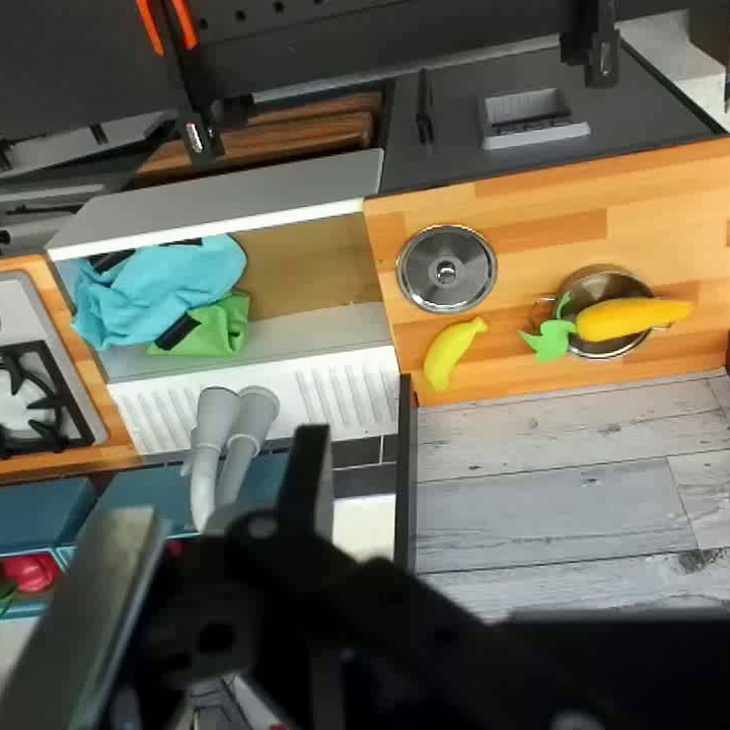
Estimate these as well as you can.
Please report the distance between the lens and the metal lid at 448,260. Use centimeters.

About 71.1 centimeters

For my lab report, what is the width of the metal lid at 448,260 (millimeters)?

About 96 millimeters

